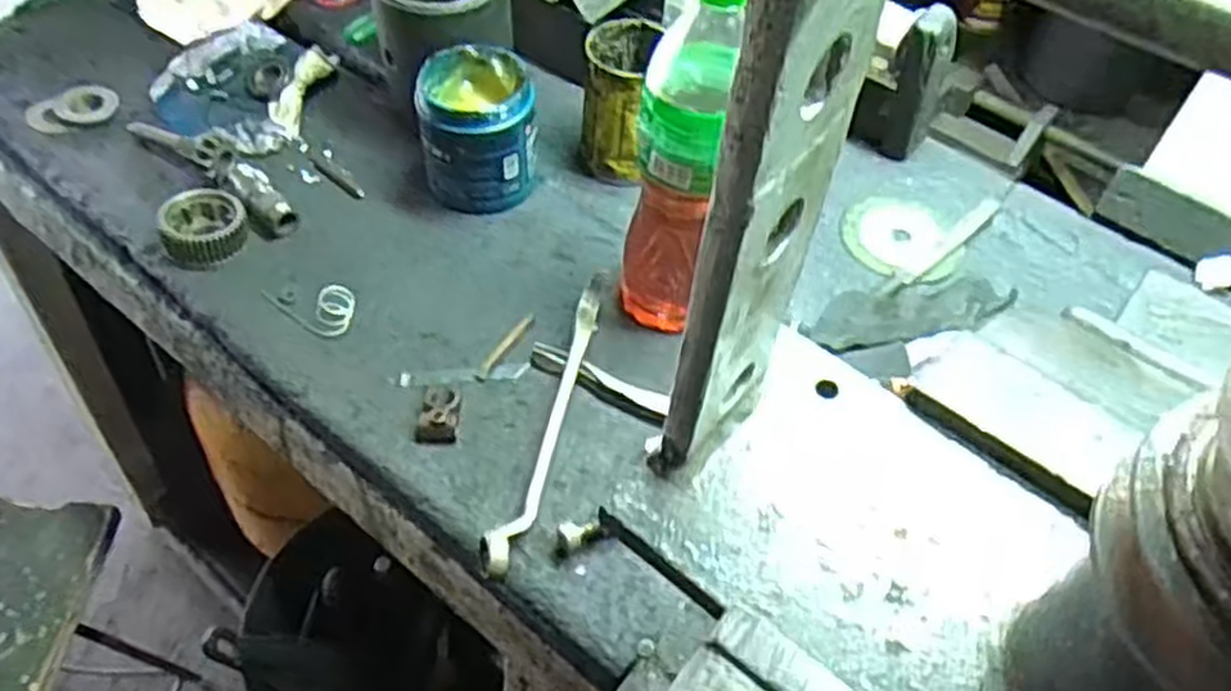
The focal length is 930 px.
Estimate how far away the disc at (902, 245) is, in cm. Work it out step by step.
Opposite edges: (840, 227), (965, 250)
True span across the line of sight ≈ 10.7 cm
Span in the image = √((965 - 840)² + (250 - 227)²) = 127 px
Depth = focal length × true span / span in the image = 930 × 10.7 / 127 = 78.4 cm
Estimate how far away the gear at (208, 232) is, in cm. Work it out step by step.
Opposite edges: (157, 227), (249, 227)
True span across the line of sight ≈ 7.2 cm
Span in the image = 249 - 157 = 92 px
Depth = focal length × true span / span in the image = 930 × 7.2 / 92 = 72.8 cm
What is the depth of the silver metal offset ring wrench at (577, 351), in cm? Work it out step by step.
Opposite edges: (603, 290), (488, 576)
True span across the line of sight ≈ 20.6 cm
Span in the image = √((603 - 488)² + (576 - 290)²) = 308 px
Depth = focal length × true span / span in the image = 930 × 20.6 / 308 = 62.2 cm
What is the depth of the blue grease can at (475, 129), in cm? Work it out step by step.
Opposite edges: (474, 44), (474, 214)
True span across the line of sight ≈ 13.7 cm
Span in the image = 214 - 44 = 170 px
Depth = focal length × true span / span in the image = 930 × 13.7 / 170 = 74.9 cm
